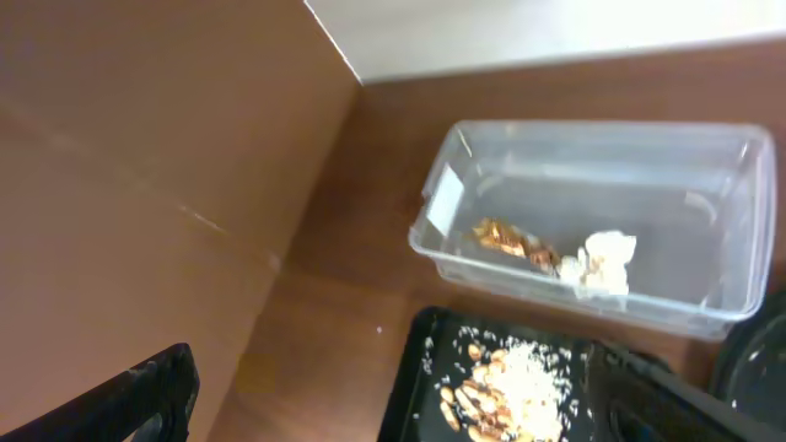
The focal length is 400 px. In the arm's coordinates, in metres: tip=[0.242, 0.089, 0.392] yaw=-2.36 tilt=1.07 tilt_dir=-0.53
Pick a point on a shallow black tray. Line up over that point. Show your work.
Shallow black tray: at (413, 422)
Going straight down, the gripper lands at: (557, 441)
Error right in the picture ≈ -0.159 m
Error up in the picture ≈ 0.023 m
Picture right, in the arm's axes = (cos(yaw), sin(yaw)) = (cos(-2.36), sin(-2.36)) = (-0.710, -0.704)
Picture up, in the arm's axes = (-sin(yaw), cos(yaw)) = (0.704, -0.710)
Move = error right × picture right + error up × picture up = -0.159 × (-0.710, -0.704) + 0.023 × (0.704, -0.710) = (0.129, 0.096) m
Target = tip + move = (0.242, 0.089) + (0.129, 0.096) = (0.371, 0.185) m
Length of the move = √(0.129² + 0.096²) = 0.161 m
Lined up to begin with (within 0.02 m)? 0.161 ≥ 0.02, so no
